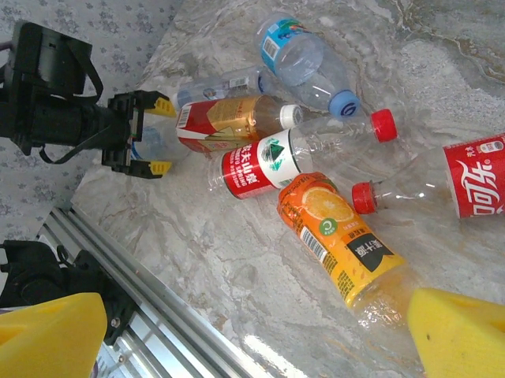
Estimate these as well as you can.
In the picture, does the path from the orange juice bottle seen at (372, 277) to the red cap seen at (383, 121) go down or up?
up
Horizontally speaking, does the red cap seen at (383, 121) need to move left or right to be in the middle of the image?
left
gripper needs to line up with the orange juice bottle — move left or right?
right
